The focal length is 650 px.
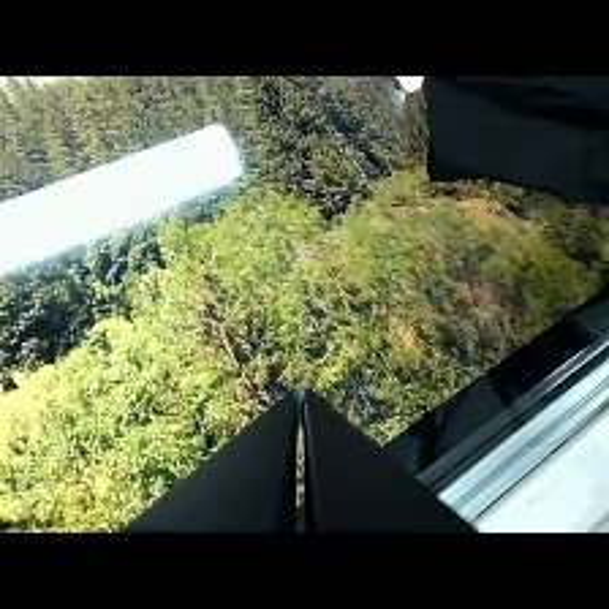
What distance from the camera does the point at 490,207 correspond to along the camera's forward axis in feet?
2.232

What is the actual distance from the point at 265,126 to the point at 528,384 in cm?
36.2

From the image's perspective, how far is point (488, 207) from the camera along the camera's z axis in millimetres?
679

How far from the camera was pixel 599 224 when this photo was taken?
727 millimetres

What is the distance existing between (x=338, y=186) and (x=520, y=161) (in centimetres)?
22.2

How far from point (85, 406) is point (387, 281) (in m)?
0.294

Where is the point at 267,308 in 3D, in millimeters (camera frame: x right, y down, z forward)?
(-14, -6, 570)

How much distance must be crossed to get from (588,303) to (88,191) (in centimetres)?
52.0

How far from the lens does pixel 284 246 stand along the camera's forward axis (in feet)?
1.932

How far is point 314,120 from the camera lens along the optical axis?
2.071ft

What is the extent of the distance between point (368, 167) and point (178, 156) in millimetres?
188

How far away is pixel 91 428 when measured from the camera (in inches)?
19.61

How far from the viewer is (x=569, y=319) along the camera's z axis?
68.5 centimetres

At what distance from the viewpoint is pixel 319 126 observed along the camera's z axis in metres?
0.632

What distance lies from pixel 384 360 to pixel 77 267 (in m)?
0.280

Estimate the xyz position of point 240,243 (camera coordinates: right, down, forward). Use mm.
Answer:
(-38, -63, 575)

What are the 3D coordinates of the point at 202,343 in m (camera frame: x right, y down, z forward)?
(-0.067, 0.024, 0.543)

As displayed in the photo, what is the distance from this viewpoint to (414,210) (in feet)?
2.121
